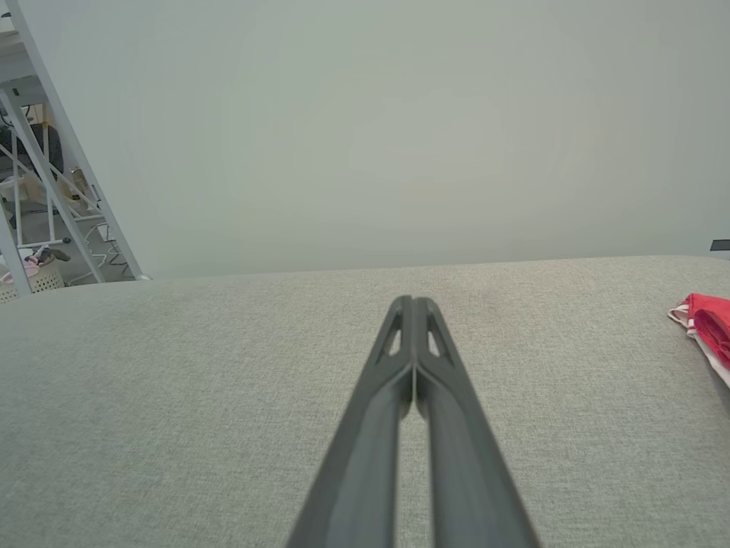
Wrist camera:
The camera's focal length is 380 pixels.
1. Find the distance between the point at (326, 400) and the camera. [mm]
285
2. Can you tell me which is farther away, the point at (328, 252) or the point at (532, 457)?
point at (328, 252)
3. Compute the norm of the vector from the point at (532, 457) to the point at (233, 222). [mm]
691
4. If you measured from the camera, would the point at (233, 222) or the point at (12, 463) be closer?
point at (12, 463)
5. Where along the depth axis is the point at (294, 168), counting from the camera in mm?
674
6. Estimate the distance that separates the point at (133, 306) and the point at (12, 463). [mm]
225
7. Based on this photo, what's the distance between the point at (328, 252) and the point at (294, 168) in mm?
169
